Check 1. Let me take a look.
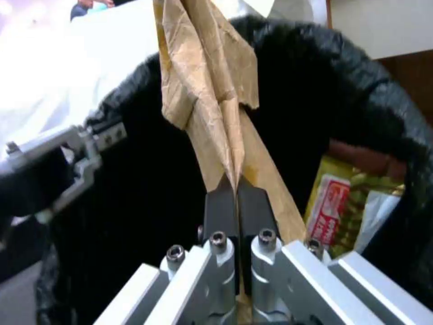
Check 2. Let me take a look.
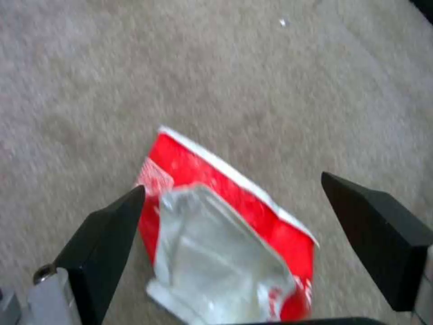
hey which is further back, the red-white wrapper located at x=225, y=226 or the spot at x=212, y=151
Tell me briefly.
The spot at x=212, y=151.
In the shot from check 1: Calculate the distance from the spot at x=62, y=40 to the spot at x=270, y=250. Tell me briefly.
I'd say 21 inches.
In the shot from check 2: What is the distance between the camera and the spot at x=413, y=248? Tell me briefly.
Approximately 3 inches.
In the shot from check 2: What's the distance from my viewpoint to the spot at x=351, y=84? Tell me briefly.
I'd estimate 13 inches.
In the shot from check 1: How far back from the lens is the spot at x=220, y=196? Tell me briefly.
About 4 inches.
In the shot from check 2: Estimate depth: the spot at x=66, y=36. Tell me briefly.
That's 8 inches.
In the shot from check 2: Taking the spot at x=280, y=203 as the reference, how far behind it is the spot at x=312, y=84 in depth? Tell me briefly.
4 inches behind.
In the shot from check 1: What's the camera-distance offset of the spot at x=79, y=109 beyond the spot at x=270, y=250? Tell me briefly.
Close to 14 inches.
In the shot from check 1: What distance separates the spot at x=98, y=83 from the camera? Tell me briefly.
18 inches.
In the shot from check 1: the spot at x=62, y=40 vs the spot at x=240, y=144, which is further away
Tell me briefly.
The spot at x=62, y=40, I'd say.
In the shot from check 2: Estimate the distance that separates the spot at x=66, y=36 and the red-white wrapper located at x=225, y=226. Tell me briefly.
That's roughly 8 inches.
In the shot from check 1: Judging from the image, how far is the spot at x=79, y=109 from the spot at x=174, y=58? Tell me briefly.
~16 inches
